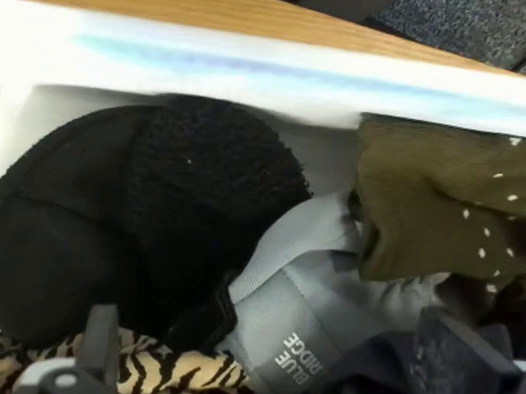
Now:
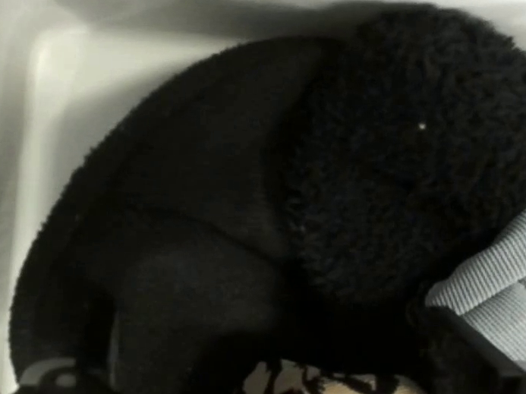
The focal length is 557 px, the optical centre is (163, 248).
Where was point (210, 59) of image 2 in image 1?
[79, 118]
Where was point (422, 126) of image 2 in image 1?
[189, 161]
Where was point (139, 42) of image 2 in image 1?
[54, 102]
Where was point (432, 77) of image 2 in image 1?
[192, 136]
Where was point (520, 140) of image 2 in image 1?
[248, 172]
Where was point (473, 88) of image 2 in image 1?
[217, 142]
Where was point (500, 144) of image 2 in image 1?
[236, 174]
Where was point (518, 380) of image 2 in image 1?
on the gripper
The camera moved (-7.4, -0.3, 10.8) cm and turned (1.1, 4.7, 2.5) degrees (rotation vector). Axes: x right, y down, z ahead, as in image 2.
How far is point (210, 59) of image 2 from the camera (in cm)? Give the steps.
In image 1: (79, 118)
Lens distortion: small
Without the rotation = (79, 118) rotated by (-1.1, -4.7, -2.5) degrees = (27, 132)
Disparity in x = 27 - 210 = -183 px
Pixels from centre = 27 - 163 = -136 px
Depth = (focal length · move right - pixels from centre · move ahead) / disparity = (557 · (-7.4) - (-136) · 10.8) / (-183) = (-4121.8 - (-1468.8)) / (-183) = -2653 / (-183) = 14.5 cm
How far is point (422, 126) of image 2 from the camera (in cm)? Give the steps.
In image 1: (189, 161)
Lens distortion: small
Without the rotation = (189, 161) rotated by (-1.1, -4.7, -2.5) degrees = (140, 172)
Disparity in x = 140 - 422 = -282 px
Pixels from centre = 140 - 163 = -23 px
Depth = (focal length · move right - pixels from centre · move ahead) / disparity = (557 · (-7.4) - (-23) · 10.8) / (-282) = (-4121.8 - (-248.4)) / (-282) = -3873.4 / (-282) = 13.7 cm
